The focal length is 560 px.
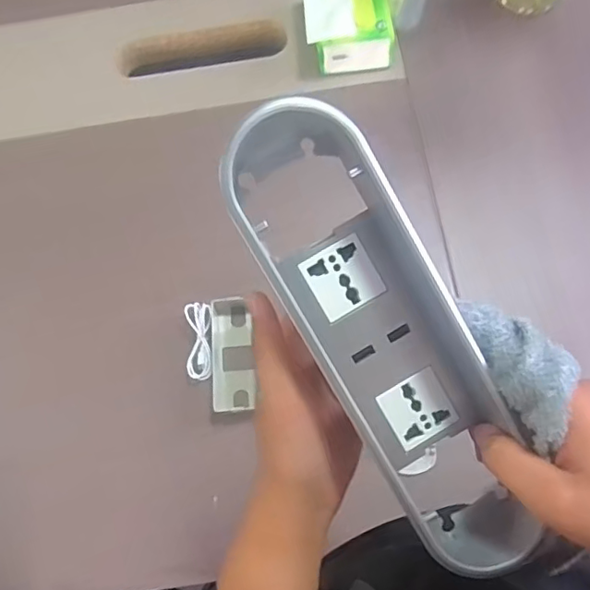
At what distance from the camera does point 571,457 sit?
0.845 ft

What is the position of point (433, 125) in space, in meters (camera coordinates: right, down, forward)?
(0.192, -0.233, 0.792)

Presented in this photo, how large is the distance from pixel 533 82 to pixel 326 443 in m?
0.711

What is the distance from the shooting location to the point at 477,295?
2.260 feet

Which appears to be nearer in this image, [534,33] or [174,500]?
[174,500]

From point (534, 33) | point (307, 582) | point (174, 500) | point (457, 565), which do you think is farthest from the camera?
point (534, 33)

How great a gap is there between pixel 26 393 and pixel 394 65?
0.661 meters

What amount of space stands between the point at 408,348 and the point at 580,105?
0.687 meters

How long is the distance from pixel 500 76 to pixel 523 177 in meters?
0.168

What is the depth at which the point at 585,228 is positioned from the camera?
0.719 m

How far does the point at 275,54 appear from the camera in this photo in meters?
0.879

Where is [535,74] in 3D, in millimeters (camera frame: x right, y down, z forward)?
(342, -312, 817)

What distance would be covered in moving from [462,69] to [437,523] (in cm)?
70.1

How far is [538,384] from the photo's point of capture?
25.5 cm

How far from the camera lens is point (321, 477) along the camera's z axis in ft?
0.963

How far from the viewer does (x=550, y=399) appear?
252 millimetres

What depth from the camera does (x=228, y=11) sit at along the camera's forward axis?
0.899 meters

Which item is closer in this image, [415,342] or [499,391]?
[499,391]

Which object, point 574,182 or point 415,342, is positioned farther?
point 574,182

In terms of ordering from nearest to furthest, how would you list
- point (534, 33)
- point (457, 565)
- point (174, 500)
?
point (457, 565) < point (174, 500) < point (534, 33)

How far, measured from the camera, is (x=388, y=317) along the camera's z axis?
0.995 ft

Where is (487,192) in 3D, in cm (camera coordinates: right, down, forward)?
(25.5, -13.4, 74.7)

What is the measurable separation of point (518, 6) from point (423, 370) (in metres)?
0.762
